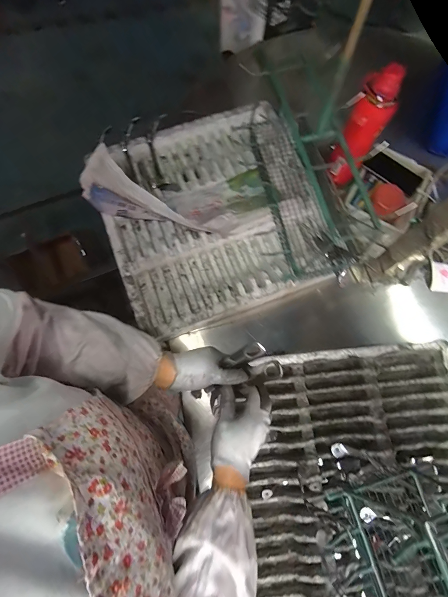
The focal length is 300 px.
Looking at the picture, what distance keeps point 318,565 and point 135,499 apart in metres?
0.548

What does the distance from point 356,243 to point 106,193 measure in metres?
0.662

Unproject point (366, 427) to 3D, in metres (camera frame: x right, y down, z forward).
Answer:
(0.320, 0.291, 0.672)

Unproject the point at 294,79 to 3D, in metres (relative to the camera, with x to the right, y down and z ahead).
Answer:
(0.273, -0.845, 1.151)

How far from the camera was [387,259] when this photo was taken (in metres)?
0.749

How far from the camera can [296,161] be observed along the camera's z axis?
0.850 metres

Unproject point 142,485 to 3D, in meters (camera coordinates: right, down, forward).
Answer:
(-0.068, 0.156, 0.249)

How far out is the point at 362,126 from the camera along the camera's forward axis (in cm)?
69.3

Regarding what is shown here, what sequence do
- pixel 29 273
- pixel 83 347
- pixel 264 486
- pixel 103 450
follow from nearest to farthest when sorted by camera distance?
pixel 103 450 → pixel 83 347 → pixel 264 486 → pixel 29 273

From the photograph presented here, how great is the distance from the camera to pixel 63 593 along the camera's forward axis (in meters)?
0.179

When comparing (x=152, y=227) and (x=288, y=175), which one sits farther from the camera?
(x=288, y=175)

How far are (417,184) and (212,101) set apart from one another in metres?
0.720

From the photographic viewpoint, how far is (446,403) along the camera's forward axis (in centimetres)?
64.9

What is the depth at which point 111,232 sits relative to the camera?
732 millimetres

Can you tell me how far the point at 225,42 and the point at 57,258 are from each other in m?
1.101

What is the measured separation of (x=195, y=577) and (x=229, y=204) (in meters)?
0.725

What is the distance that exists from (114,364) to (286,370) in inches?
16.62

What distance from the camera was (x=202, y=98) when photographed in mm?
1031

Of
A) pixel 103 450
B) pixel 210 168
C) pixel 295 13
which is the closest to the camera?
pixel 103 450

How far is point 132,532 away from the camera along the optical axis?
0.220 metres

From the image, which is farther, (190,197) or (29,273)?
(29,273)

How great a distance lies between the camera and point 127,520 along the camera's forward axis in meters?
0.219

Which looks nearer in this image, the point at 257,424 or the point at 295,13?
the point at 257,424
